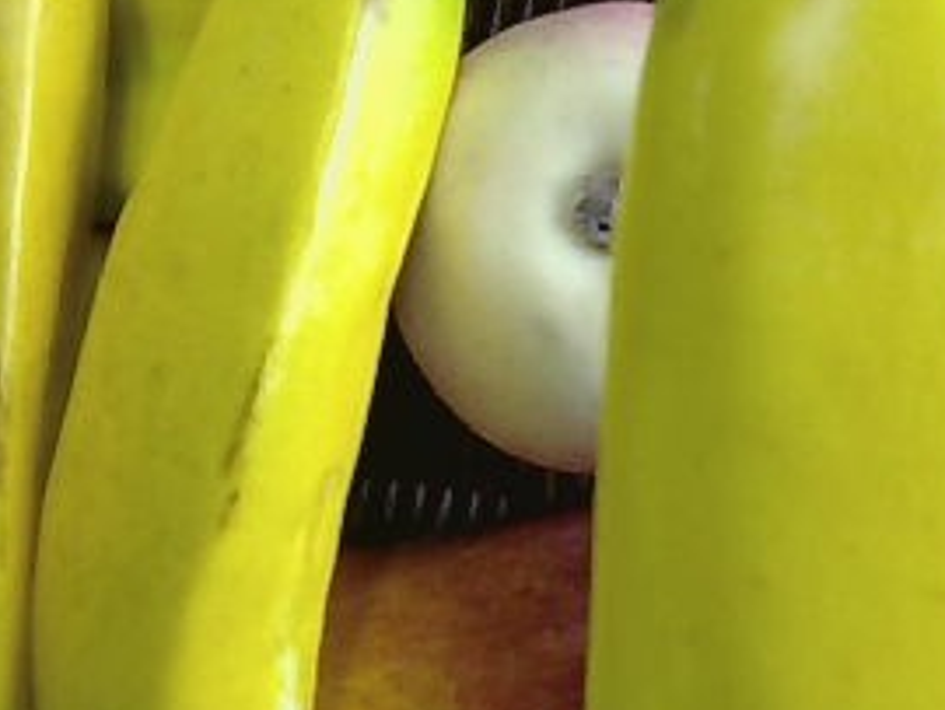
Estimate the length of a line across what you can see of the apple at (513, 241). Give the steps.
Actual size: about 7.1 cm
Opposite edges: (487, 440), (542, 20)
Size in the image = sqrt((542 - 487)^2 + (440 - 20)^2) = 424 px
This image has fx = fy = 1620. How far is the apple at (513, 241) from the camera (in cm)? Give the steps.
Depth = focal length * actual size / size in the image = 1620 * 7.1 / 424 = 27.1 cm
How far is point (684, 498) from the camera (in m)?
0.121
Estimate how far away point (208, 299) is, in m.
0.235
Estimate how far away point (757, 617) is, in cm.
11.7
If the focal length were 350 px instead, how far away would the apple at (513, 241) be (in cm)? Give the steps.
Depth = focal length * actual size / size in the image = 350 * 7.1 / 424 = 5.9 cm
